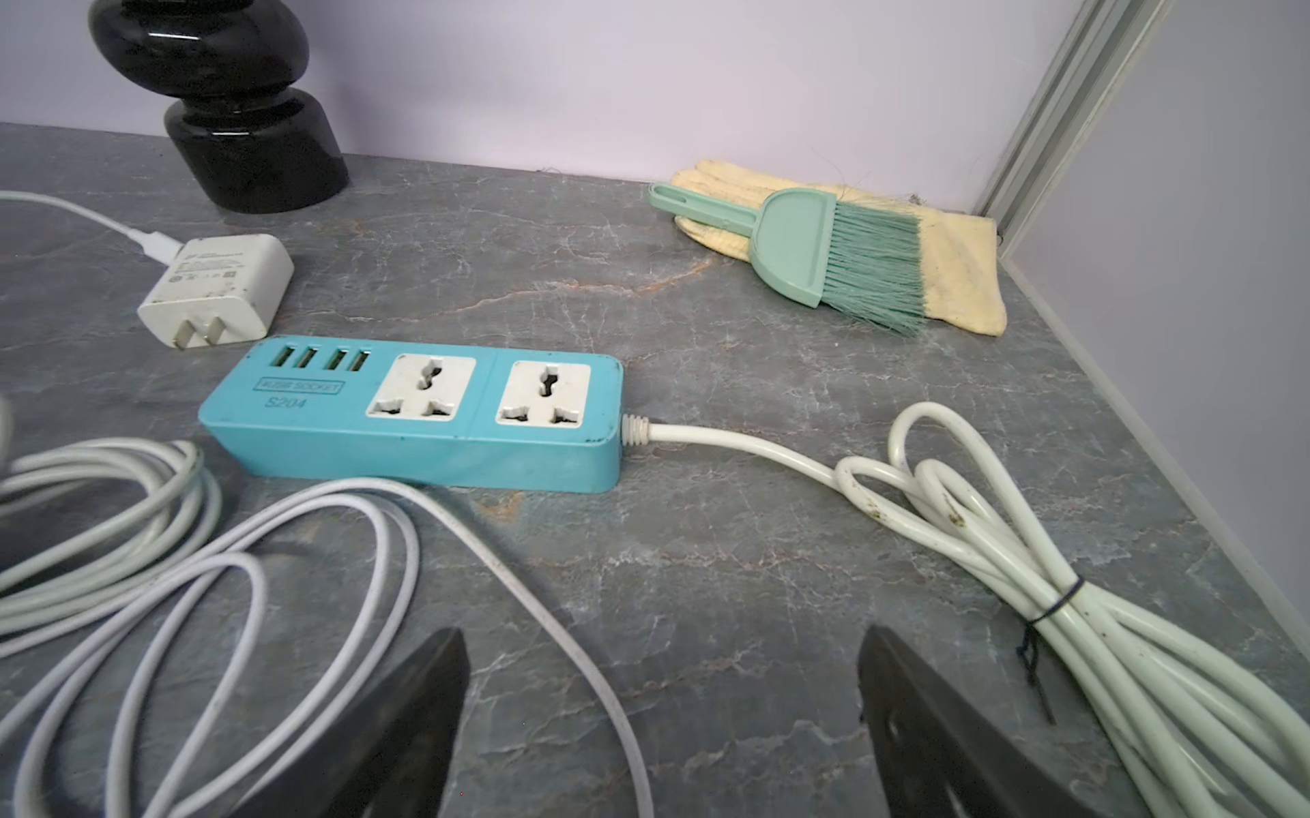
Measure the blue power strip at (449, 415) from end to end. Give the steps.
Actual size ≈ 16.3 cm
Endpoints: (204, 401), (620, 426)
Apparent size = √((620 − 204)² + (426 − 401)²) = 417 px
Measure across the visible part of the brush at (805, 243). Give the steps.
Actual size ≈ 19.2 cm
Endpoints: (648, 196), (922, 279)
Apparent size = √((922 − 648)² + (279 − 196)²) = 286 px
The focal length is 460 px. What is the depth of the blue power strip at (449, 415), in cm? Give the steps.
Distance = focal length × actual size ÷ apparent size = 460 × 16.3 ÷ 417 = 18.0 cm
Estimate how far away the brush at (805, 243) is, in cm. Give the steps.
Distance = focal length × actual size ÷ apparent size = 460 × 19.2 ÷ 286 = 30.9 cm
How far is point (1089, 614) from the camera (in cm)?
15.3
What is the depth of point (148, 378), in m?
0.231
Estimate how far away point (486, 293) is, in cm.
28.7
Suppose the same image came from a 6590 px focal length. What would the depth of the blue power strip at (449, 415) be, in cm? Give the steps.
Distance = focal length × actual size ÷ apparent size = 6590 × 16.3 ÷ 417 = 257.6 cm
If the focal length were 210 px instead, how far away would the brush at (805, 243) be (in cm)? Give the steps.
Distance = focal length × actual size ÷ apparent size = 210 × 19.2 ÷ 286 = 14.1 cm
